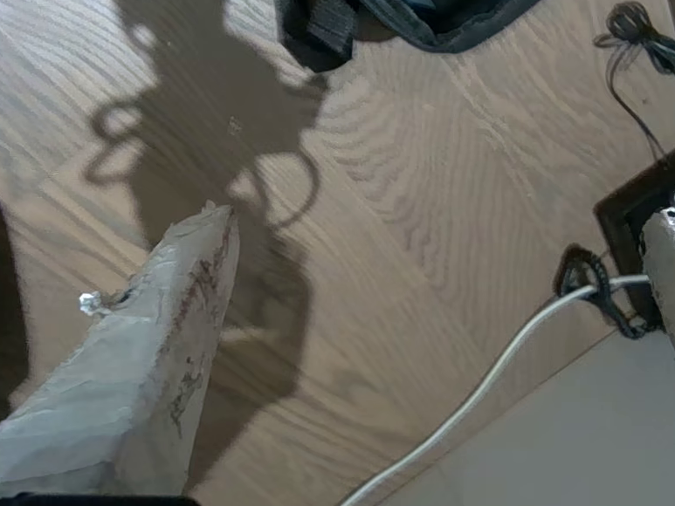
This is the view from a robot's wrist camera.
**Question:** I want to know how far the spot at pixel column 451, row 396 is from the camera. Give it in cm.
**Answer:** Roughly 75.7 cm

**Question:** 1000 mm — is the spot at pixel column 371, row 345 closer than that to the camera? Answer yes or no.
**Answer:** Yes

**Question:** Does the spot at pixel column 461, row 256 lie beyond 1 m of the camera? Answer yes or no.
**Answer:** No

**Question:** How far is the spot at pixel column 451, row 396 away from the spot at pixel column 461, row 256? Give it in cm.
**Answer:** Roughly 22.3 cm

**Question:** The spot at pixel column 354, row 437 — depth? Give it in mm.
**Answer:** Roughly 750 mm

